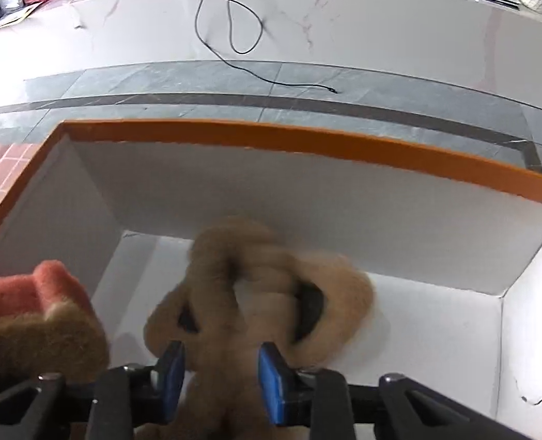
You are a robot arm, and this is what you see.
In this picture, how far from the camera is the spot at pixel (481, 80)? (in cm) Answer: ~103.8 cm
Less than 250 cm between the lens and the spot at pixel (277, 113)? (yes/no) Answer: yes
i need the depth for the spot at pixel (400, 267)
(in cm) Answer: ~23.5 cm
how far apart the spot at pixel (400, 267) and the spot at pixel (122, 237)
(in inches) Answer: ~8.1 in
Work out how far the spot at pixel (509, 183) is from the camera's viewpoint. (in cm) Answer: ~16.5 cm
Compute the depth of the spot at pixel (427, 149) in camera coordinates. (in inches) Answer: ~6.6 in
